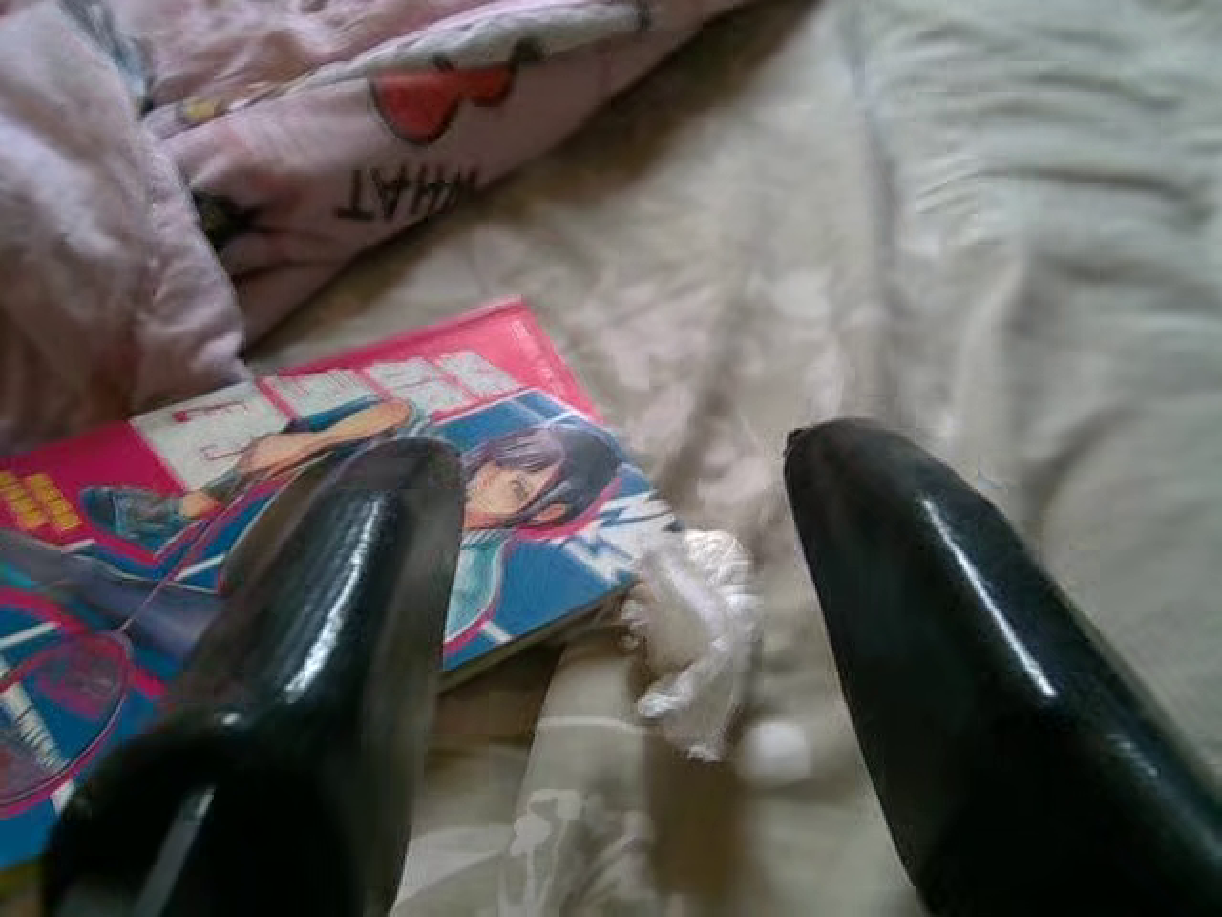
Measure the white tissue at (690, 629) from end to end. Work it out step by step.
True size: about 6.9 cm
Endpoints: (690, 532), (690, 755)
Size in the image = 755 - 532 = 223 px
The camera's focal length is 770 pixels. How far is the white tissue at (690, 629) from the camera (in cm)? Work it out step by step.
Depth = focal length * true size / size in the image = 770 * 6.9 / 223 = 23.8 cm
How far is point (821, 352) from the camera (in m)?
0.314
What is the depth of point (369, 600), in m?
0.062
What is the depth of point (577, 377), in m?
0.311
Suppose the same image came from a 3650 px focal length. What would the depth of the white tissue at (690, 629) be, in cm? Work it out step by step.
Depth = focal length * true size / size in the image = 3650 * 6.9 / 223 = 112.9 cm
